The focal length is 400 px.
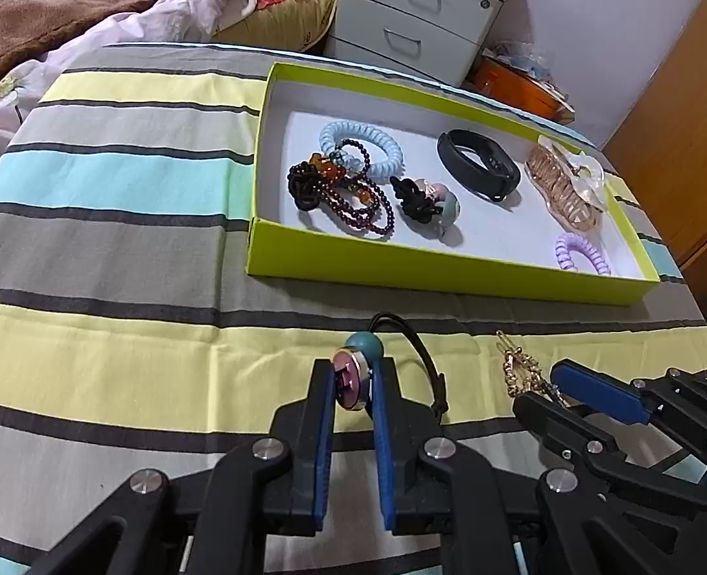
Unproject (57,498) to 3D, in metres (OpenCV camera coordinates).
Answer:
(-0.103, 0.076, 0.096)

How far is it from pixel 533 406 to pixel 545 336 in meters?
0.059

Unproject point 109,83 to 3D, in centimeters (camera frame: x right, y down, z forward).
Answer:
(-17.8, -14.6, 22.3)

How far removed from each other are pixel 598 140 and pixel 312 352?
5.187 ft

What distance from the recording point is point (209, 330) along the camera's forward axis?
152 mm

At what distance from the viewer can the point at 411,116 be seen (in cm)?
27.1

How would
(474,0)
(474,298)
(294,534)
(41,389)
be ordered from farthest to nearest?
(474,0)
(474,298)
(41,389)
(294,534)

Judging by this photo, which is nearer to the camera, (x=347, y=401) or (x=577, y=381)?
(x=347, y=401)

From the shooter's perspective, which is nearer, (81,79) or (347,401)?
(347,401)

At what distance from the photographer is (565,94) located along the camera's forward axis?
1188 millimetres

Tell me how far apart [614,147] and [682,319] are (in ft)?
3.973

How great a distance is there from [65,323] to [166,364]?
1.90 inches

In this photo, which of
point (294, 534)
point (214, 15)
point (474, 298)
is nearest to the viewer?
point (294, 534)

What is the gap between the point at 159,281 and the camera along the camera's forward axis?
6.14 inches

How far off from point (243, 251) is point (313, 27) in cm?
91.0

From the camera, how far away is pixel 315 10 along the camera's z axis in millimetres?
811

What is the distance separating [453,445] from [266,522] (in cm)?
4.3

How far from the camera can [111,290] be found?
14.6 centimetres

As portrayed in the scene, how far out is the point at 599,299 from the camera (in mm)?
231

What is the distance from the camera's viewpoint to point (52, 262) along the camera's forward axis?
0.467 feet

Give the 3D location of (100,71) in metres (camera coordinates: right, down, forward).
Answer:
(-0.196, -0.164, 0.229)

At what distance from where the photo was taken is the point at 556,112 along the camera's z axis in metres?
1.070

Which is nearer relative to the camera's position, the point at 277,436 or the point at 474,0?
the point at 277,436
